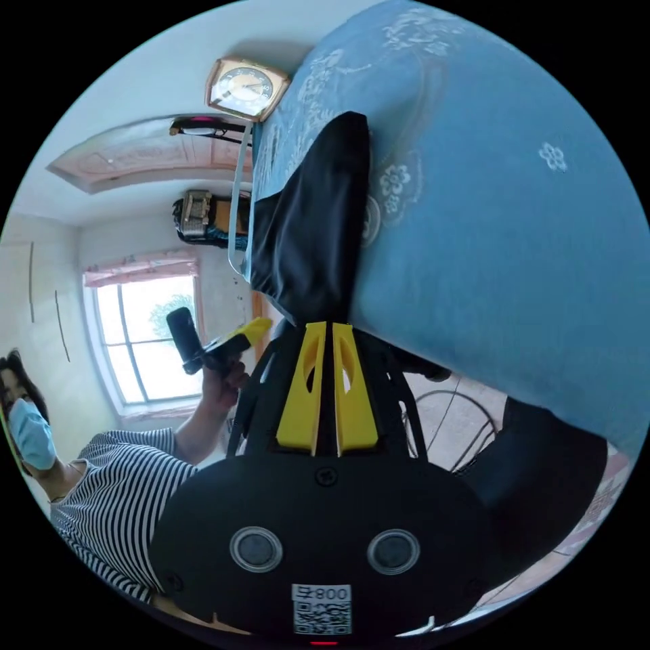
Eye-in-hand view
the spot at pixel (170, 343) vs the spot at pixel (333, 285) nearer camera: spot at pixel (333, 285)
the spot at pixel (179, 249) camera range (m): 3.0
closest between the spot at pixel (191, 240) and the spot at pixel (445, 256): spot at pixel (445, 256)
